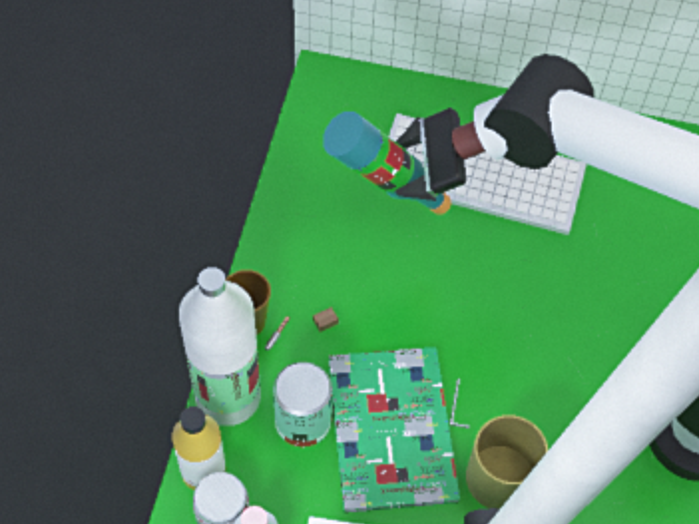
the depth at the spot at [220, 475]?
around 4.7 feet
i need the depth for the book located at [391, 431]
around 5.1 feet
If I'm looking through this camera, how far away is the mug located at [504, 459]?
around 5.1 feet
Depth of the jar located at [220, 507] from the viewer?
around 4.6 feet
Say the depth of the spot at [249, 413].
around 5.1 feet
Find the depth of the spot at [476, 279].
around 5.6 feet
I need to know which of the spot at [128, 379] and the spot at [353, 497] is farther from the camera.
the spot at [128, 379]
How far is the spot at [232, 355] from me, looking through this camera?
around 4.6 feet
